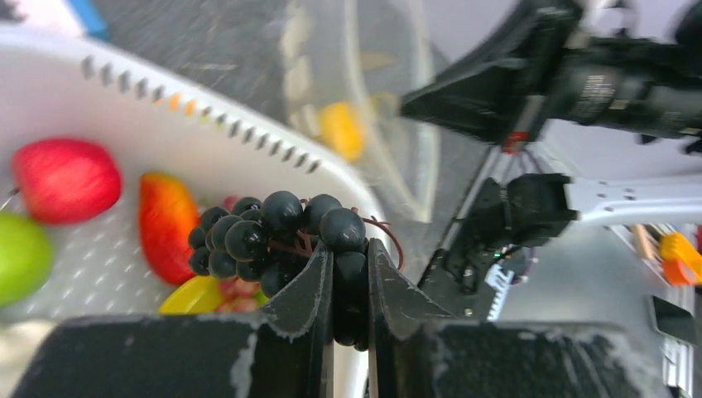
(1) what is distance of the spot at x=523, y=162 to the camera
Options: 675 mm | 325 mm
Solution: 675 mm
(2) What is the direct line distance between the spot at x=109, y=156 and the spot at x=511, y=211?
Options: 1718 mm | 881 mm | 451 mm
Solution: 451 mm
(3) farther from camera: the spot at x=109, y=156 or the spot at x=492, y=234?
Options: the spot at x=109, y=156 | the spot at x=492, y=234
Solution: the spot at x=492, y=234
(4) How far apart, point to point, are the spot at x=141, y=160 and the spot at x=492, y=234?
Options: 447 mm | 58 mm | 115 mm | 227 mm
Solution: 447 mm
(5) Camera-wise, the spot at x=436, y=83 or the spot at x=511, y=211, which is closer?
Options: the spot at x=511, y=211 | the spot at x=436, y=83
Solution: the spot at x=436, y=83
